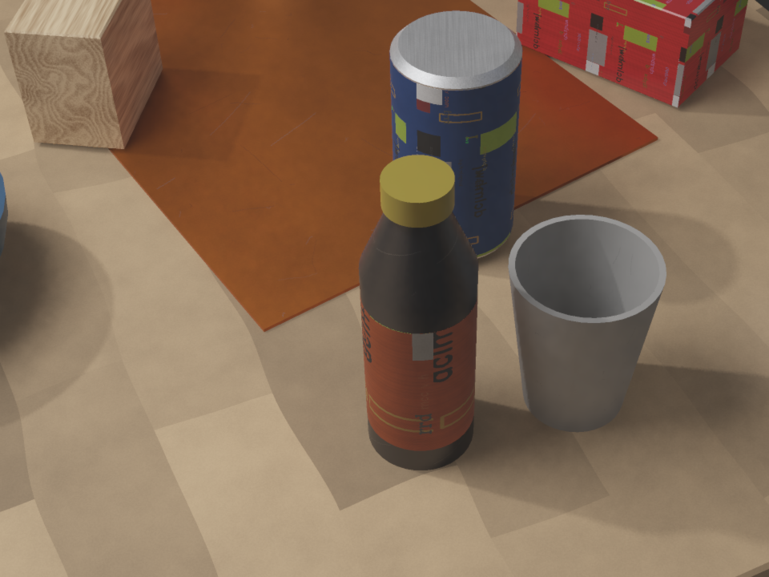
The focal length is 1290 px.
Distance of the can @ <462, 113> relative to the point at <521, 364>?
1. 0.066 m
2. 0.125 m
3. 0.240 m
4. 0.034 m
2

Find the depth of the bottle @ <419, 319>.
1. 2.593 m
2. 0.245 m
3. 0.537 m
4. 1.181 m
3

Is the cup @ <581, 283> at less than 0.29 m from the camera?
1. Yes
2. No
2

Estimate how far from the lens the block @ <84, 68> is.
1. 0.746 m
2. 0.192 m
3. 0.379 m
1

Please determine whether the point at <651, 28> is closer to the camera than the can @ <462, 113>.
1. Yes
2. No
2

